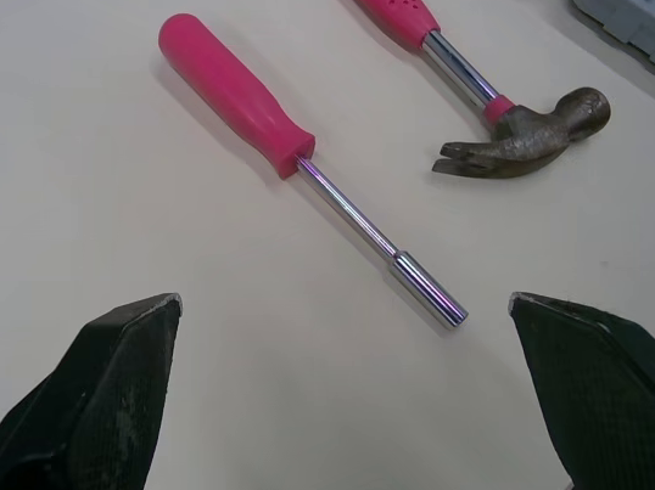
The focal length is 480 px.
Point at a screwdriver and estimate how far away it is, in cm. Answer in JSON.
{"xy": [191, 49], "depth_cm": 20.0}
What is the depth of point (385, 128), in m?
0.208
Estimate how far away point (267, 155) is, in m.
0.196
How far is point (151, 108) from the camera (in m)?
0.212
